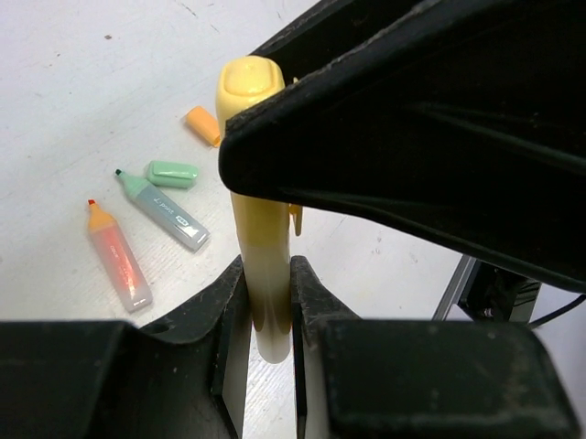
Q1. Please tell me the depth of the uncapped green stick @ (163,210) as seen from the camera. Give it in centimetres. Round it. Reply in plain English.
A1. From the lens, the uncapped green stick @ (163,210) is about 33 centimetres away.

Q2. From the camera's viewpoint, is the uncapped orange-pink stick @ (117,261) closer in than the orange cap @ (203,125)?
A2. Yes.

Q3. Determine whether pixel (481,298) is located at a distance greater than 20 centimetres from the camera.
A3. Yes.

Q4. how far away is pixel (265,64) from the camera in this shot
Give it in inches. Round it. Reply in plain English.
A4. The distance from the camera to pixel (265,64) is 3 inches.

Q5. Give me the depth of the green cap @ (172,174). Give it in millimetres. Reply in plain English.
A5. The camera is separated from the green cap @ (172,174) by 341 millimetres.

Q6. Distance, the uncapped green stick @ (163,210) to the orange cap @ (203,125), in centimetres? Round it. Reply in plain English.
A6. The estimated distance from the orange cap @ (203,125) to the uncapped green stick @ (163,210) is 10 centimetres.

